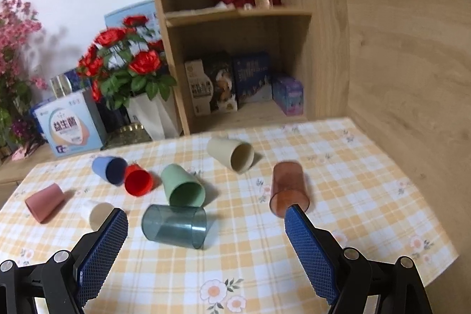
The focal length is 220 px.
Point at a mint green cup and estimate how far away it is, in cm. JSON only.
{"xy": [183, 192], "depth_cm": 44.6}
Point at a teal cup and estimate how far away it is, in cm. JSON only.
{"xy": [177, 225], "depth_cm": 31.3}
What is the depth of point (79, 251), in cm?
7.3
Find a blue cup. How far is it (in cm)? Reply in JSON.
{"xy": [110, 168], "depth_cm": 51.0}
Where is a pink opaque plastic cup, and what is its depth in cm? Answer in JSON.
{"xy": [41, 203], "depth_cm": 42.2}
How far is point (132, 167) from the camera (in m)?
0.48
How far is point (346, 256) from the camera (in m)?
0.07
